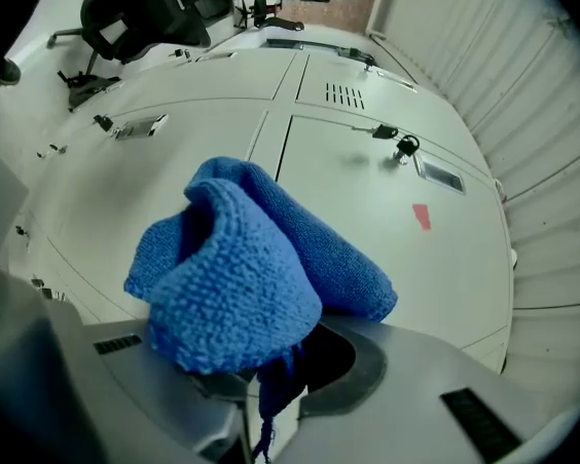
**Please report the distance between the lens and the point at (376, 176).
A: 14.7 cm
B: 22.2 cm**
A

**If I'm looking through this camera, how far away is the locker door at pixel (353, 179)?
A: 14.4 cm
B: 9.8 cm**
A

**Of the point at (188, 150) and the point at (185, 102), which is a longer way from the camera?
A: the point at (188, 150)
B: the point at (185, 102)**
B

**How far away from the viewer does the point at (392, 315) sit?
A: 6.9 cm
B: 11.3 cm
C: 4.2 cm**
B

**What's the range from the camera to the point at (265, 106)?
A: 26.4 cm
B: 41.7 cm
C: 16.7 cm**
C

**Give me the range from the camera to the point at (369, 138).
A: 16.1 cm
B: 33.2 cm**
A

